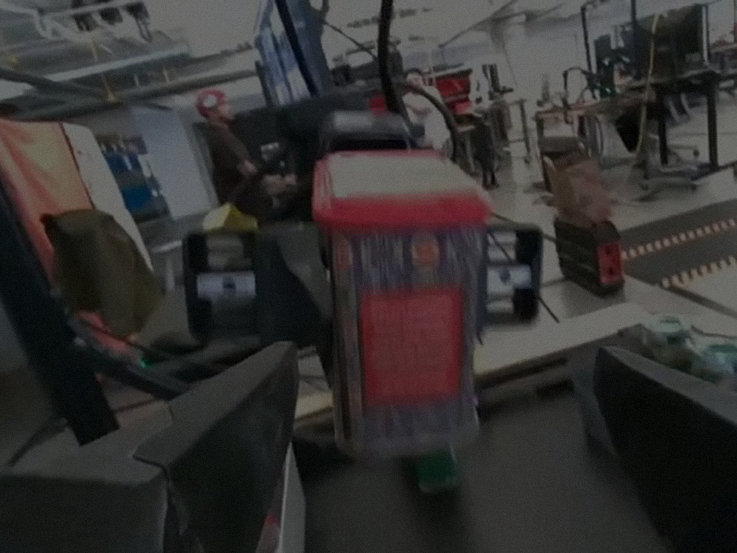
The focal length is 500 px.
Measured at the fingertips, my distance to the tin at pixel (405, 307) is 0.032 m.
